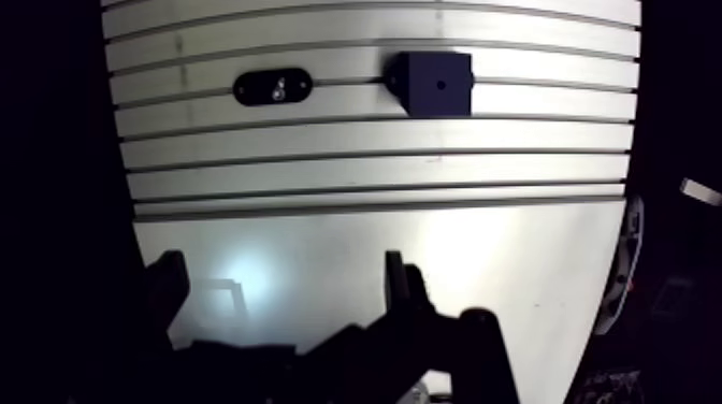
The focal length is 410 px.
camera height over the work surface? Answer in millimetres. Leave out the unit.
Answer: 544
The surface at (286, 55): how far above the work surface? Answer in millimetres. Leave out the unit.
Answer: 0
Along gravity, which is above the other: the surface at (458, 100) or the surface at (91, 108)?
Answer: surface at (458, 100)
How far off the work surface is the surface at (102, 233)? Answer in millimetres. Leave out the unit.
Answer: 60
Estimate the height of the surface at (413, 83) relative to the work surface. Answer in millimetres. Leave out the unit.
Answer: 72
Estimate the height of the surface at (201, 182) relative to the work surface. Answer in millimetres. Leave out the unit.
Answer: 0
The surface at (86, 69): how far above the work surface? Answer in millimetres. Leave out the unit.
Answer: 37
